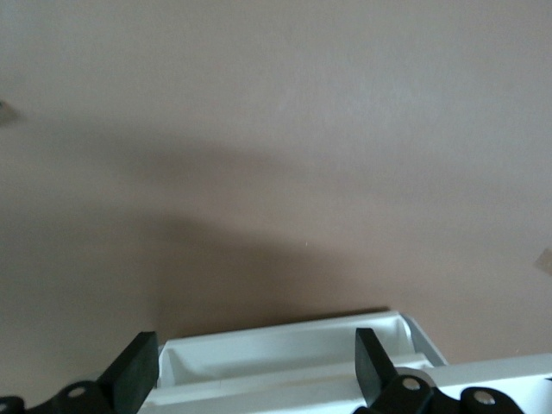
Input: Now find how far the spot at 393,318 is from the drawer at pixel 285,361.
Output: 122 mm
Input: How far does the camera sit from the drawer at pixel 285,361?
Output: 347 mm
Input: What depth does the camera see the spot at 178,89 at?
Output: 298 mm
Input: Given the spot at 393,318 and the spot at 375,62, return the one farther from the camera.
Output: The spot at 393,318
Input: Give the depth of the spot at 115,203 relative to the camera.
Output: 322 mm
